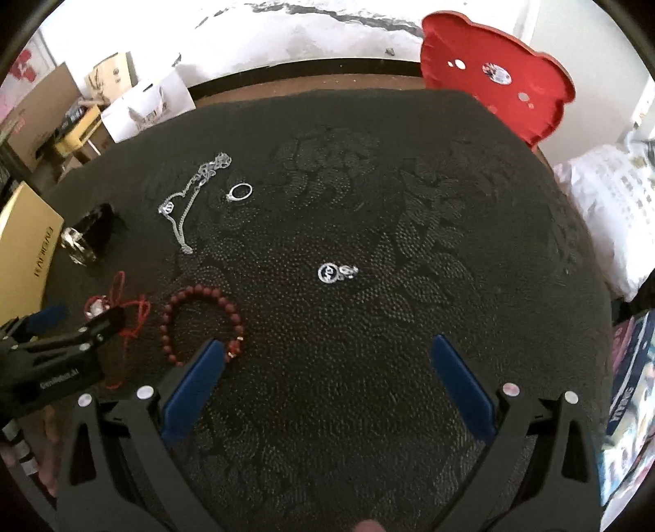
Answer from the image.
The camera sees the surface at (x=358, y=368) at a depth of 13.6cm.
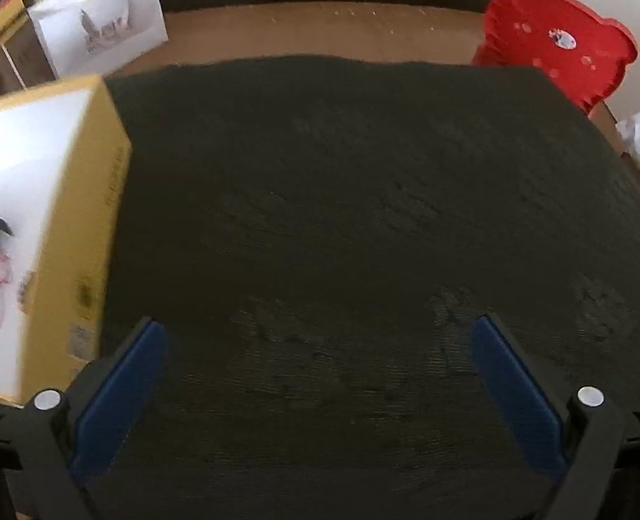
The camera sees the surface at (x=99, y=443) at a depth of 7.0cm.
